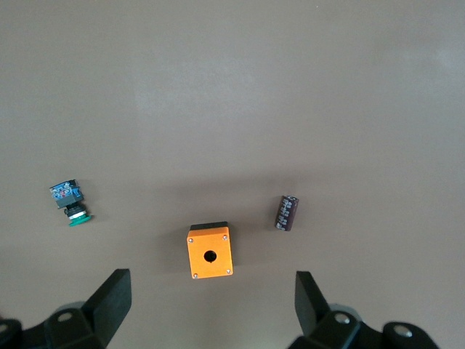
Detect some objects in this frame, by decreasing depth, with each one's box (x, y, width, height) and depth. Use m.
1. black cylindrical capacitor: [275, 196, 24, 35], 0.517 m
2. orange box: [187, 222, 46, 57], 0.480 m

